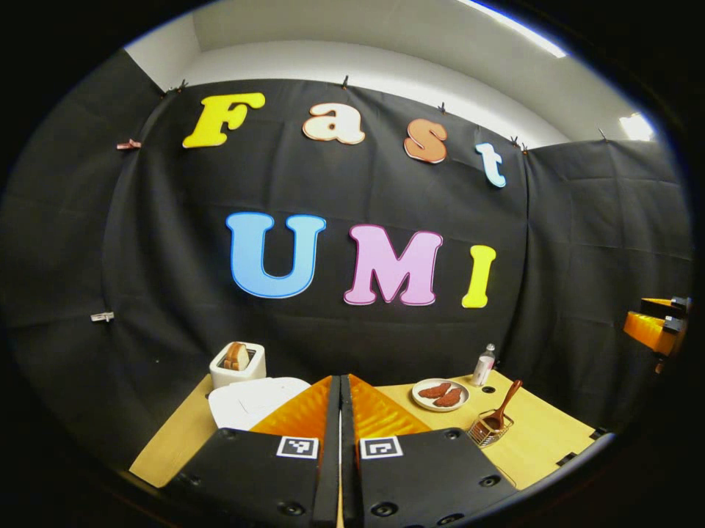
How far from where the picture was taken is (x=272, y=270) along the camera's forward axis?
0.702 metres

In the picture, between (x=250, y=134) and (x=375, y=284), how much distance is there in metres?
0.755

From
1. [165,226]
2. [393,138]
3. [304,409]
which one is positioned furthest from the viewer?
[393,138]

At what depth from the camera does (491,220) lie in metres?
0.923

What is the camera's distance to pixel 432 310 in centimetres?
84.5

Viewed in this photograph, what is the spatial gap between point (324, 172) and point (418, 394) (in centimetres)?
90.8

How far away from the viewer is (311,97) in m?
0.713

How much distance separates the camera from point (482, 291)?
2.993 feet

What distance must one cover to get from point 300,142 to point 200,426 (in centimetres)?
105.2

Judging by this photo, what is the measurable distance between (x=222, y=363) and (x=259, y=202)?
1.854 ft

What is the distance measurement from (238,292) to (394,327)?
552mm

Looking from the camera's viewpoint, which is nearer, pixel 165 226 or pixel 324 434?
pixel 324 434

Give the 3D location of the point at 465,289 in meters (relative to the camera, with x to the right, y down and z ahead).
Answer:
(0.470, 0.116, 0.887)

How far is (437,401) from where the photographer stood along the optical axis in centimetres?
59.0

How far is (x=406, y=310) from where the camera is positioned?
0.814 m

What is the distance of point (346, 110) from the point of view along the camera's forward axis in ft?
2.471

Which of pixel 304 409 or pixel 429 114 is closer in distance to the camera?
pixel 304 409

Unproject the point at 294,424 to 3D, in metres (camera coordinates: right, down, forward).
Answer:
(-0.024, 0.081, 0.078)

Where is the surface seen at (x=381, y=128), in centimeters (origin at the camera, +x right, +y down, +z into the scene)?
(12.4, -61.3, 78.9)

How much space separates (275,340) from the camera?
705 mm

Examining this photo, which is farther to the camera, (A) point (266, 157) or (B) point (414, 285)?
(B) point (414, 285)

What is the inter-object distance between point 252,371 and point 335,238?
0.516m

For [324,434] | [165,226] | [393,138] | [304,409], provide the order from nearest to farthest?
[324,434]
[304,409]
[165,226]
[393,138]
